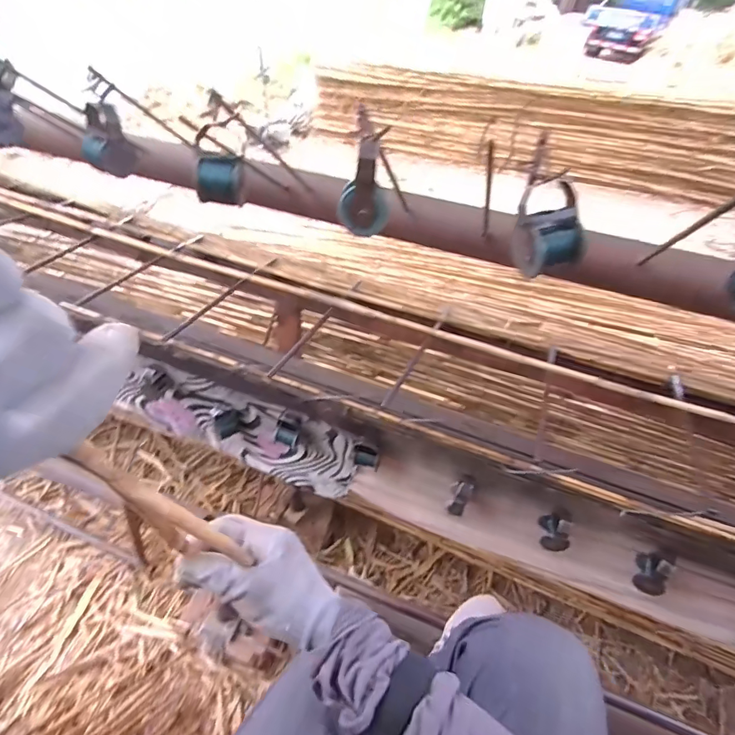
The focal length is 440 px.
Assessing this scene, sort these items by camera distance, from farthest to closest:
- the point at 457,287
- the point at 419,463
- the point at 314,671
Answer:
1. the point at 457,287
2. the point at 419,463
3. the point at 314,671

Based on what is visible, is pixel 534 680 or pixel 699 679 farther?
pixel 699 679

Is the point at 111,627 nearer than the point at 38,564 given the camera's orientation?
Yes

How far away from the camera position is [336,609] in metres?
0.32

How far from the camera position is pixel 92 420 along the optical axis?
0.15m

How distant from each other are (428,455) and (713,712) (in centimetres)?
114.9

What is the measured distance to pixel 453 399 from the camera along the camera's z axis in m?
1.01

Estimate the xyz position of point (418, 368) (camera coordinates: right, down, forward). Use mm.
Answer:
(116, 2, 993)

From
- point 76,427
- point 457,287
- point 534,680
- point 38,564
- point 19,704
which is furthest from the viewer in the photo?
point 457,287

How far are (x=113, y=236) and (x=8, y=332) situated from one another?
0.85m

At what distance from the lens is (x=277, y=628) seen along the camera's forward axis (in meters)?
0.31

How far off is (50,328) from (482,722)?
32.1 cm

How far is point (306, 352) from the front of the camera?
107.8 cm

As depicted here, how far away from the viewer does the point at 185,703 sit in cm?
106.0

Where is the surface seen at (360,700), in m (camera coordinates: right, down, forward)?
(-0.005, 0.219, 0.288)

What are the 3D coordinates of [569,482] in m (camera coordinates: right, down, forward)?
(0.320, 0.182, 0.695)

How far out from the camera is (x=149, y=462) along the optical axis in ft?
5.20

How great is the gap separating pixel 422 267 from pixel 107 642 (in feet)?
7.75

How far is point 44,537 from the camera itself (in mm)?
1390

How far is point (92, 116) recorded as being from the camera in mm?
506

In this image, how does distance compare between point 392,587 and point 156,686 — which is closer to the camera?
point 156,686

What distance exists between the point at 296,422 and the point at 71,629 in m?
0.95

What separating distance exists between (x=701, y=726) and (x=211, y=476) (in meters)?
1.59
